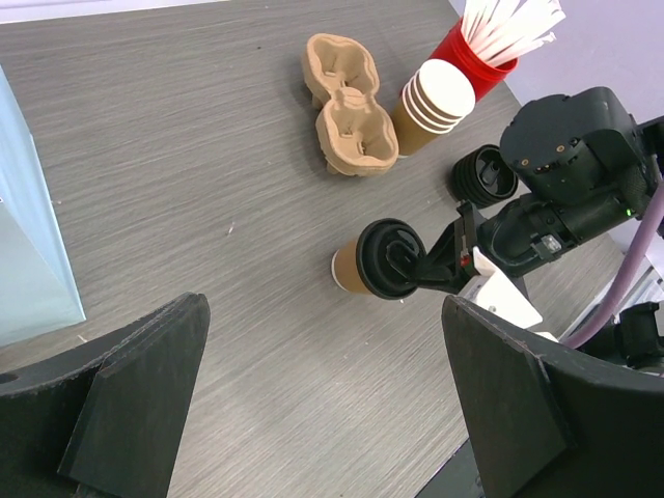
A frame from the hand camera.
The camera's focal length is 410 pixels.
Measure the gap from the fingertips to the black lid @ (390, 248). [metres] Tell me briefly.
Right now, the black lid @ (390, 248) is 0.290 m from the gripper tips.

